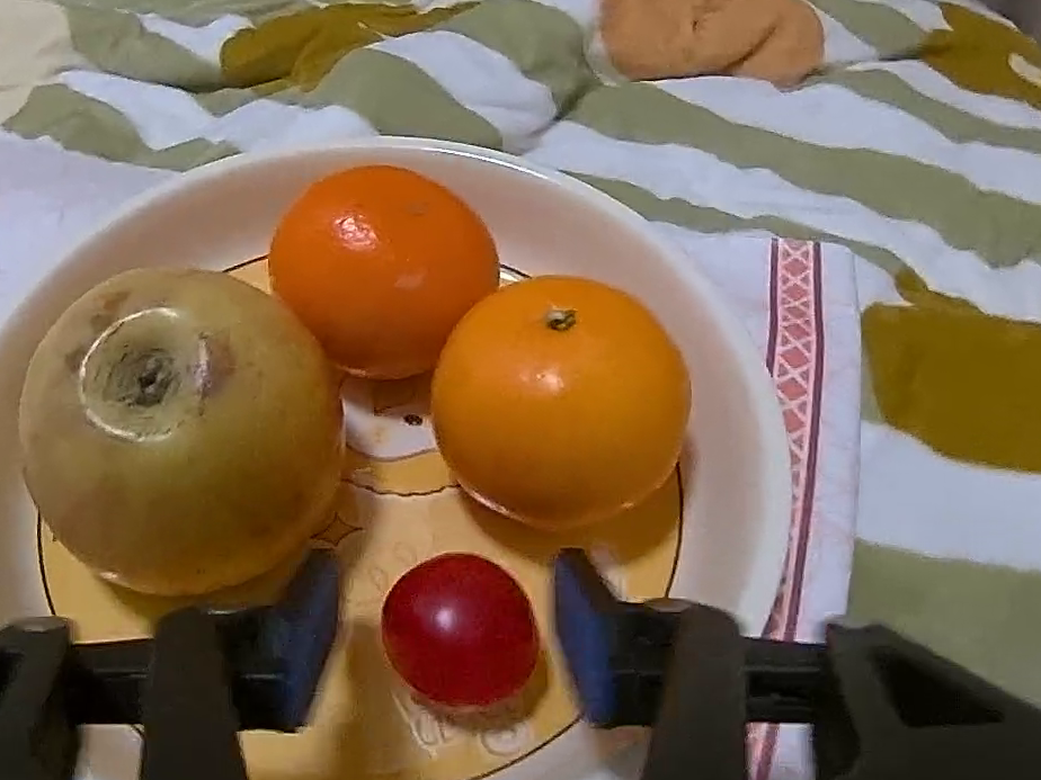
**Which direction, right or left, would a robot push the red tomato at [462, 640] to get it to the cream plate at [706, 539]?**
Right

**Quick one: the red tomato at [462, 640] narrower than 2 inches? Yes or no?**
Yes

